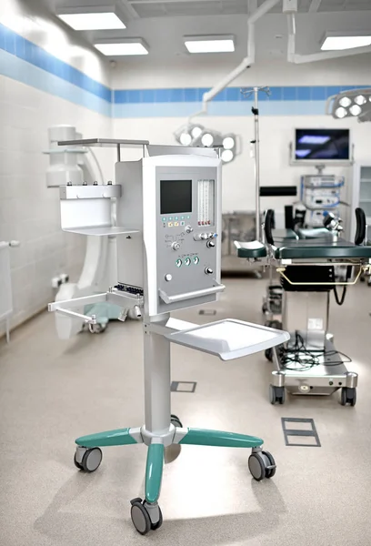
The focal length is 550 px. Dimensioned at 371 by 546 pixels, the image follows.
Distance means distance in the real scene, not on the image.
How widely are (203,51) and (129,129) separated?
5.61ft

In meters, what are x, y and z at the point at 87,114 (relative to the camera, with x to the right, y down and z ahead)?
(-1.17, -1.90, 6.63)

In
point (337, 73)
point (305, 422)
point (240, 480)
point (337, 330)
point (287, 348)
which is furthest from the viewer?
point (337, 73)

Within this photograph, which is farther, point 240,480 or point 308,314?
point 308,314

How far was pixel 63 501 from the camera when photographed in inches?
90.4

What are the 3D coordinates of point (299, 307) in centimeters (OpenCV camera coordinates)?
(71, 21, 346)

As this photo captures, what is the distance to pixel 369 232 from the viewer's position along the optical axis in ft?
18.3

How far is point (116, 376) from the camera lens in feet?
12.1

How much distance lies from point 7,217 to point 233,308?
234 centimetres

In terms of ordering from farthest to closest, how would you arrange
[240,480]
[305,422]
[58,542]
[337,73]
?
[337,73] → [305,422] → [240,480] → [58,542]

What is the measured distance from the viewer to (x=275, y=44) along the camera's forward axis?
21.8 feet

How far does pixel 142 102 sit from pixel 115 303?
6.11 metres

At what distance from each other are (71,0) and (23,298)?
2.68 m

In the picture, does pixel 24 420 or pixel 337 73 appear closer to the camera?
pixel 24 420

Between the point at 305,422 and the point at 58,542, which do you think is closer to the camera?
the point at 58,542

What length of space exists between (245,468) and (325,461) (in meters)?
0.39

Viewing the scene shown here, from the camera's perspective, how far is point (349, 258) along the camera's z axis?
9.84ft

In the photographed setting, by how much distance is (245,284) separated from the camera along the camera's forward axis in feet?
22.1

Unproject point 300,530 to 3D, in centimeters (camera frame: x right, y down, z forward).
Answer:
(44, 98, 211)

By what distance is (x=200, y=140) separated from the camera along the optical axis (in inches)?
263

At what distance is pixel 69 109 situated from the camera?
19.6 ft

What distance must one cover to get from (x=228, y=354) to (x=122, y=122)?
6.59 m

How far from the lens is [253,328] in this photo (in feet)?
7.06
